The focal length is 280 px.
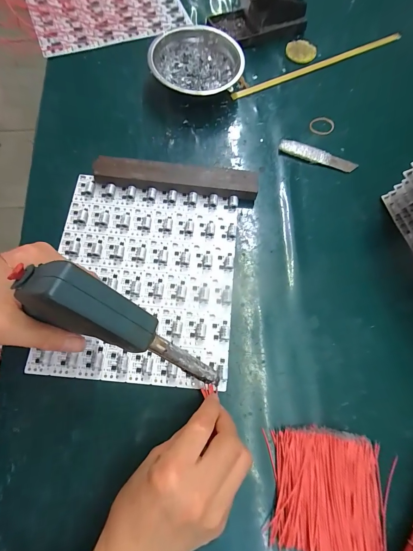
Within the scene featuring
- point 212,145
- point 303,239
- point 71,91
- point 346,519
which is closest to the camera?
point 346,519

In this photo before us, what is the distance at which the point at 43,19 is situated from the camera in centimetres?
45.0

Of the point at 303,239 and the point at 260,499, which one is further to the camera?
the point at 303,239

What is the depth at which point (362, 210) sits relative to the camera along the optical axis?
0.352 m

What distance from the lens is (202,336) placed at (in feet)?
0.954

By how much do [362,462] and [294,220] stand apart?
0.847 feet

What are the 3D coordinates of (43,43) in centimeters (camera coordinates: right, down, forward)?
(-25.8, -36.6, 44.1)

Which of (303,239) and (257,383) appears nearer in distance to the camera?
(257,383)

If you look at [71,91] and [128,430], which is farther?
[71,91]

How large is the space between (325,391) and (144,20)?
0.592 metres

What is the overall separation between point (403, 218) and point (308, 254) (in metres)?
0.123

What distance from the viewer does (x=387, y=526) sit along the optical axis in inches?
10.12

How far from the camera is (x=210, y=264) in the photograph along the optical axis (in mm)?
316

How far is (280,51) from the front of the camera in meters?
0.430

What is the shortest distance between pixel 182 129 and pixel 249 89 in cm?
11.9

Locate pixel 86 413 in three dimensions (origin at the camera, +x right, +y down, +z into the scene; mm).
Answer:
(-117, 134, 271)

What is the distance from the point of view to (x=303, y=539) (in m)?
0.241

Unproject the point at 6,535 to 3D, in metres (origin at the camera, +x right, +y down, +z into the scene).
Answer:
(-0.172, 0.224, 0.240)

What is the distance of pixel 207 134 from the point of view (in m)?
0.385

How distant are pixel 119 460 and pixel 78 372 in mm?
92

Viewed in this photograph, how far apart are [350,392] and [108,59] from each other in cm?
57.0

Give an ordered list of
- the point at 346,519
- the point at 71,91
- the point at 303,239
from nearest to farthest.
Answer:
the point at 346,519, the point at 303,239, the point at 71,91

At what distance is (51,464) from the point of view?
0.255 metres
